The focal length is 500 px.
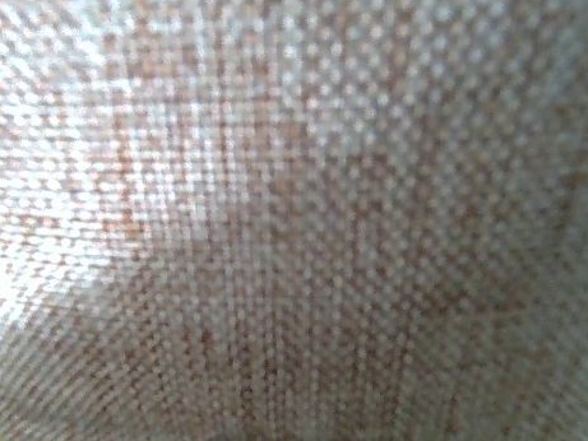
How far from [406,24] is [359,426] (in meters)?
0.038

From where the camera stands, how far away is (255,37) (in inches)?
1.64

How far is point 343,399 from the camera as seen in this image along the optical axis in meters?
0.050

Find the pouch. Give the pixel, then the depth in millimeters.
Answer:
[285,236], 45 millimeters

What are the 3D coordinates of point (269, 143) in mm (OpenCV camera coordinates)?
(-2, -7, 43)

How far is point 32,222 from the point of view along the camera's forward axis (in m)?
0.045

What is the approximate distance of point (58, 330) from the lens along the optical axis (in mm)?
48

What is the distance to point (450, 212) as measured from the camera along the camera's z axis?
0.146 ft

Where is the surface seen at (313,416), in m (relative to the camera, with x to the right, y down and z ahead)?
(0.002, 0.020, 0.050)

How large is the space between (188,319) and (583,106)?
0.040 metres

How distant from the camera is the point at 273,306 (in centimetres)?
4.7

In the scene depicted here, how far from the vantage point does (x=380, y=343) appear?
0.048 meters

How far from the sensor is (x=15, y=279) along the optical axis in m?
0.047
